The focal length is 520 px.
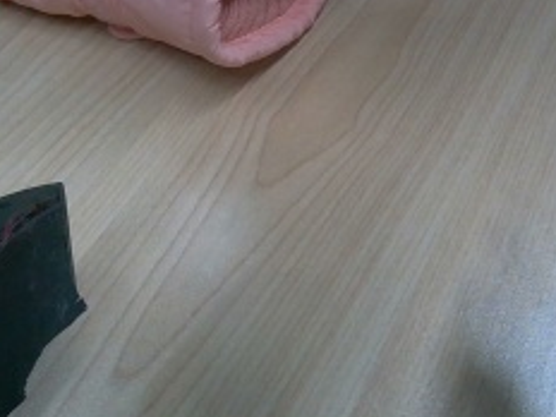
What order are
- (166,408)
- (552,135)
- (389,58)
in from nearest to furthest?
(166,408)
(552,135)
(389,58)

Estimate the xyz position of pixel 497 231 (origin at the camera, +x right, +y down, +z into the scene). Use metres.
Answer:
(0.054, 0.006, 0.130)

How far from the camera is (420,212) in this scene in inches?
5.28

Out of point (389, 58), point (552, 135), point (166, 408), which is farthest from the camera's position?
point (389, 58)

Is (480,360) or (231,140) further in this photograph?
(231,140)

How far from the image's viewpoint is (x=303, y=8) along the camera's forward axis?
172mm

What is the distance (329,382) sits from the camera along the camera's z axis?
11.2 centimetres

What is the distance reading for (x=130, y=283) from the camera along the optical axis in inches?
5.04

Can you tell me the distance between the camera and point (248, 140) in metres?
0.15

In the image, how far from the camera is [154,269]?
0.13 metres

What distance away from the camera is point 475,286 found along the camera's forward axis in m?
0.12

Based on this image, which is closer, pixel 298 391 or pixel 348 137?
pixel 298 391

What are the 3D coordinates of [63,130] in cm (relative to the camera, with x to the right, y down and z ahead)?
(-6.6, -2.4, 15.8)

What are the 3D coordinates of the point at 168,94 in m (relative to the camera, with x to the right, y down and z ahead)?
(-0.035, -0.036, 0.164)

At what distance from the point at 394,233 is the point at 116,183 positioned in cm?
7.7

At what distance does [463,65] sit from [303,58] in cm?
5.1

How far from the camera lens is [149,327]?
12.1 centimetres

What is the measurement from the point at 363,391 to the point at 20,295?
0.233ft

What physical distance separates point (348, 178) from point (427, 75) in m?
0.05

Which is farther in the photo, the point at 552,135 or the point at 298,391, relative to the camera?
the point at 552,135

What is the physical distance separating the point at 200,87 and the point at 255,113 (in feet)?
0.07

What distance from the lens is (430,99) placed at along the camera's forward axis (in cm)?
15.5

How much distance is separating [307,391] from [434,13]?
0.439ft
